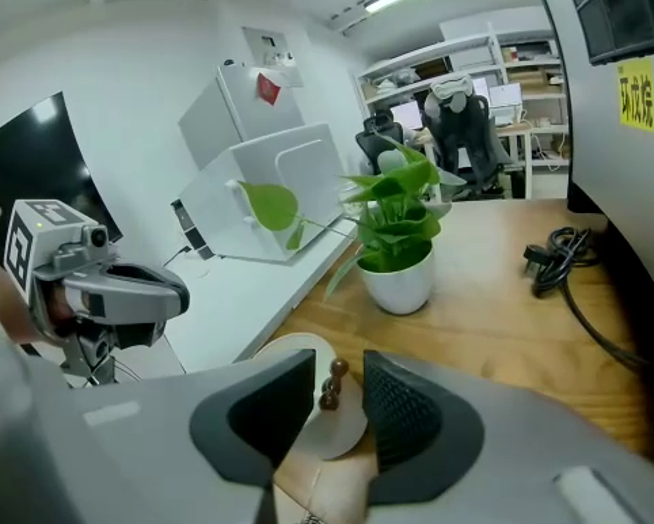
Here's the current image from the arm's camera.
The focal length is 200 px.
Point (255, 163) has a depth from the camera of 14 inches.
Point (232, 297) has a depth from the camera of 16 inches.
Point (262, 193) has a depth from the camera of 8 inches.
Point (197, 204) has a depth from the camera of 21 inches.
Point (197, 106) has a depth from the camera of 33 inches.
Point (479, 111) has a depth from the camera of 39 inches.
